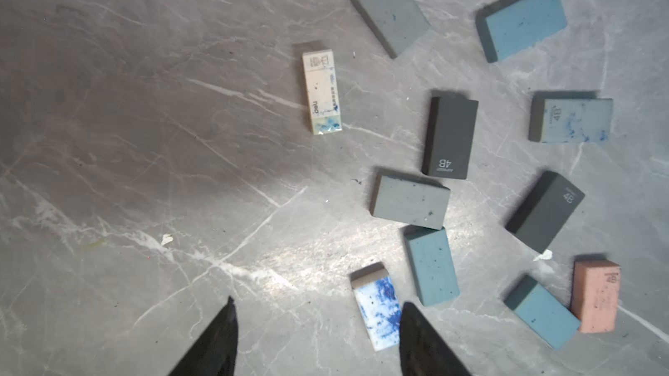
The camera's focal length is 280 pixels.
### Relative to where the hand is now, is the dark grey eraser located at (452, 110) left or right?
Right!

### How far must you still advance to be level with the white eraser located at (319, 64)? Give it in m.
0.095 m forward.

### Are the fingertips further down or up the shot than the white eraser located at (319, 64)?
The fingertips are further down in the shot.

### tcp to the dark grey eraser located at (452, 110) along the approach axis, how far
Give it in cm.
Around 9.5 cm forward.

